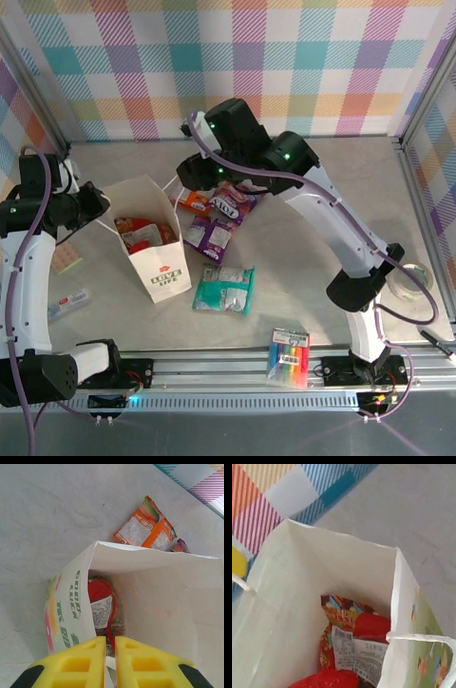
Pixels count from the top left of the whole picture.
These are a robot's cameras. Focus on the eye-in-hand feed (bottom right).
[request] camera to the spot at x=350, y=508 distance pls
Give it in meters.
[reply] 0.659 meters.
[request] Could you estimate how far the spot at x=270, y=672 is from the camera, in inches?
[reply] Estimated at 12.6 inches.
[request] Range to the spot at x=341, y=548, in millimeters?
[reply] Looks like 314 millimeters.
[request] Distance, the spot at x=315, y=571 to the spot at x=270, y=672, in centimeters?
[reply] Somewhere around 11.1 centimeters.
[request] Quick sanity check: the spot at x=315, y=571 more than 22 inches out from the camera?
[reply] no
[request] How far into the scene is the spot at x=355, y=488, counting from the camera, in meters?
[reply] It's roughly 0.680 meters from the lens.
